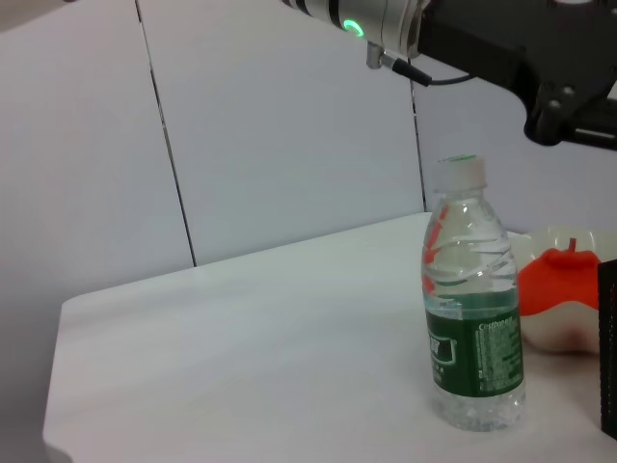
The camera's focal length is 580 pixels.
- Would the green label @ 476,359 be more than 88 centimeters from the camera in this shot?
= No.
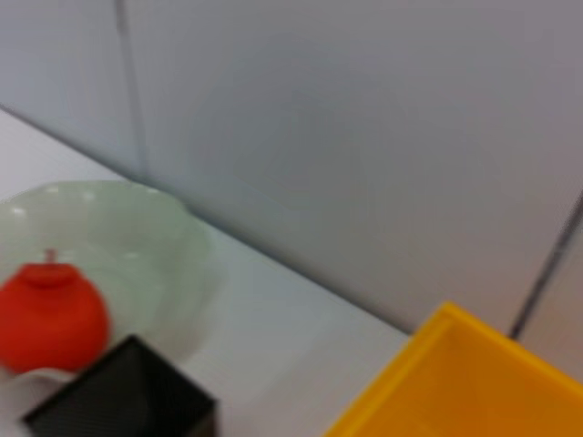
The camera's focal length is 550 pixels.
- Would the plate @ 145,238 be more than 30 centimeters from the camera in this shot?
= Yes.
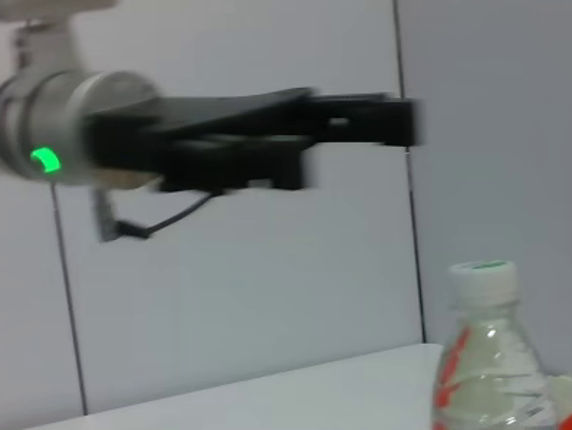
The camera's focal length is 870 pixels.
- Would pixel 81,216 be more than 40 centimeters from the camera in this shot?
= Yes.
